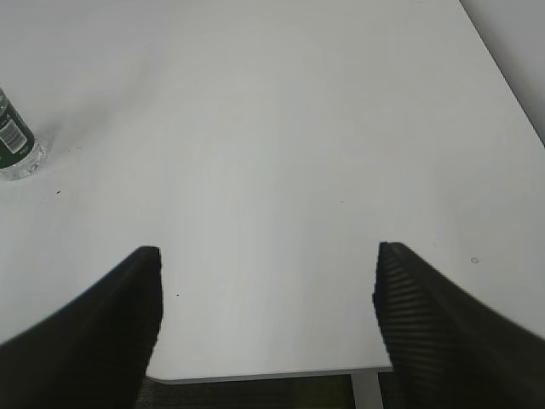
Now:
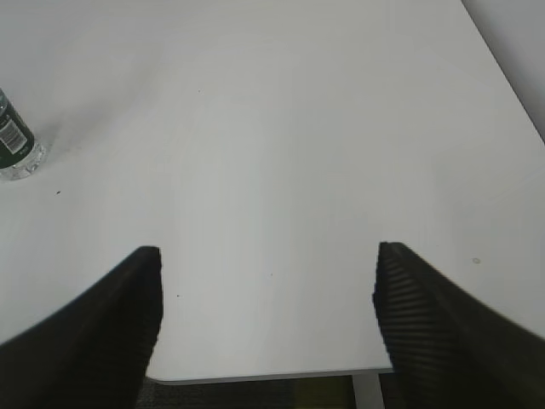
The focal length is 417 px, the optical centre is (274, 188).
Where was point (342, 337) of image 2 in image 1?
[342, 337]
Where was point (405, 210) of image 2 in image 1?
[405, 210]
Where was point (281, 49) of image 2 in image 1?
[281, 50]
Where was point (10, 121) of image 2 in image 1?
[10, 121]
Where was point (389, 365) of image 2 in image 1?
[389, 365]
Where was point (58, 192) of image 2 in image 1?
[58, 192]
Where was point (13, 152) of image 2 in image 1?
[13, 151]
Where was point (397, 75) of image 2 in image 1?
[396, 76]
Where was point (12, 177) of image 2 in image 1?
[12, 177]
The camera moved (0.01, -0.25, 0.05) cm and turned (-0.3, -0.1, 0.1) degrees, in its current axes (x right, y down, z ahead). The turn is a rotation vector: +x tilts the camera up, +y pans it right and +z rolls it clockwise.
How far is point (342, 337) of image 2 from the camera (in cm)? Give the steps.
Match in image 1: (342, 337)
Lens distortion: small
Without the rotation = (342, 337) rotated by (0.3, 0.1, -0.1) degrees = (343, 334)
Parallax in y = 334 - 337 = -3 px, too small to triangulate
Estimated depth ≈ 33.9 cm
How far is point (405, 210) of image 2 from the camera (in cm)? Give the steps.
Match in image 1: (405, 210)
Lens distortion: small
Without the rotation = (405, 210) rotated by (0.3, 0.1, -0.1) degrees = (406, 208)
Parallax in y = 208 - 210 = -2 px, too small to triangulate
Estimated depth ≈ 40.9 cm
